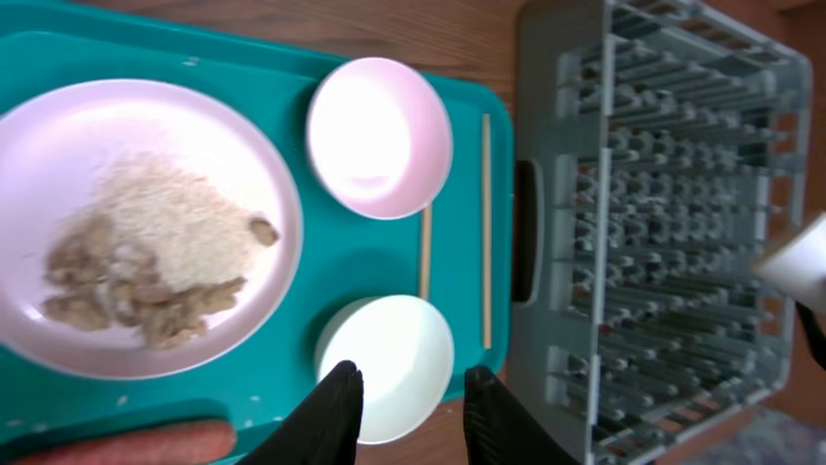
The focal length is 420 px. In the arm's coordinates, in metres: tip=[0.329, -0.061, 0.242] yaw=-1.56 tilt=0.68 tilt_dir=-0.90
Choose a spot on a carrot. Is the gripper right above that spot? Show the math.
Carrot: at (196, 441)
Where the gripper would land: (232, 264)
Gap right in the picture ≈ -0.026 m
Gap up in the picture ≈ -0.118 m
Picture right, in the arm's axes = (cos(yaw), sin(yaw)) = (cos(-1.56), sin(-1.56)) = (0.011, -1.000)
Picture up, in the arm's axes = (-sin(yaw), cos(yaw)) = (1.000, 0.011)
Move = gap right · picture right + gap up · picture up = -0.026 · (0.011, -1.000) + (-0.118) · (1.000, 0.011) = (-0.118, 0.025) m
Target = tip + move = (0.329, -0.061) + (-0.118, 0.025) = (0.211, -0.036) m
Distance to move = √((-0.118)² + 0.025²) = 0.121 m
Lined up (within 0.02 m)? 0.121 ≥ 0.02, so no
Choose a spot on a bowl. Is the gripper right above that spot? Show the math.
Bowl: at (385, 333)
Where the gripper would land: (232, 264)
Gap right in the picture ≈ 0.124 m
Gap up in the picture ≈ -0.069 m
Picture right, in the arm's axes = (cos(yaw), sin(yaw)) = (cos(-1.56), sin(-1.56)) = (0.011, -1.000)
Picture up, in the arm's axes = (-sin(yaw), cos(yaw)) = (1.000, 0.011)
Move = gap right · picture right + gap up · picture up = 0.124 · (0.011, -1.000) + (-0.069) · (1.000, 0.011) = (-0.068, -0.125) m
Target = tip + move = (0.329, -0.061) + (-0.068, -0.125) = (0.261, -0.186) m
Distance to move = √((-0.068)² + (-0.125)²) = 0.142 m
Lined up (within 0.02 m)? 0.142 ≥ 0.02, so no
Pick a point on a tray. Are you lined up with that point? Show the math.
Tray: at (70, 44)
Where the gripper would land: (232, 264)
Gap right in the picture ≈ -0.087 m
Gap up in the picture ≈ 0.137 m
Picture right, in the arm's axes = (cos(yaw), sin(yaw)) = (cos(-1.56), sin(-1.56)) = (0.011, -1.000)
Picture up, in the arm's axes = (-sin(yaw), cos(yaw)) = (1.000, 0.011)
Move = gap right · picture right + gap up · picture up = -0.087 · (0.011, -1.000) + 0.137 · (1.000, 0.011) = (0.136, 0.089) m
Target = tip + move = (0.329, -0.061) + (0.136, 0.089) = (0.465, 0.028) m
Distance to move = √(0.136² + 0.089²) = 0.163 m
Lined up (within 0.02 m)? 0.163 ≥ 0.02, so no
